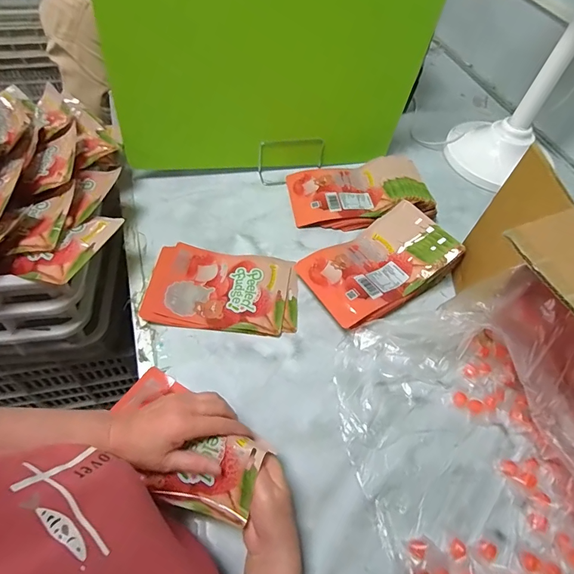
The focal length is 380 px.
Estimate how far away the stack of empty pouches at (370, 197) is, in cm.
82.1
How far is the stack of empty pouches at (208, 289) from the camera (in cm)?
67.8
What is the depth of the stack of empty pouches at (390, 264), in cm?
70.0
